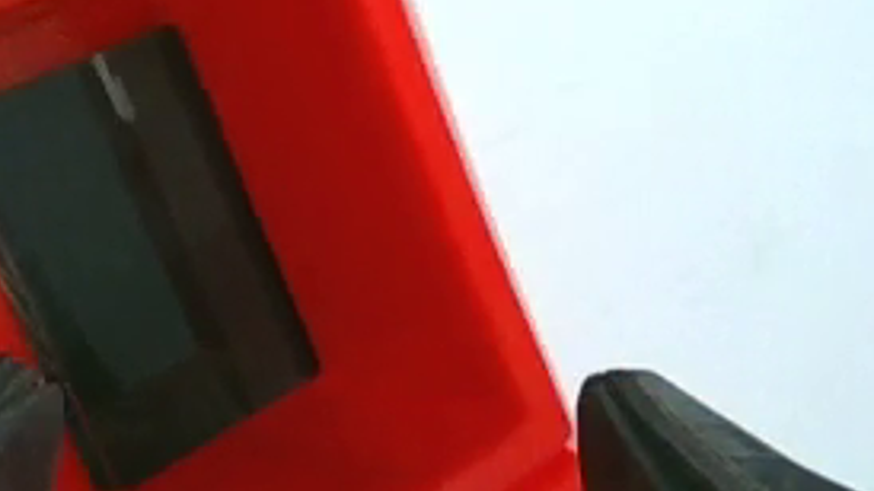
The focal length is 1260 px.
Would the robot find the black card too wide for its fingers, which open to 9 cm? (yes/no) no
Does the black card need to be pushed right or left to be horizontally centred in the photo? right
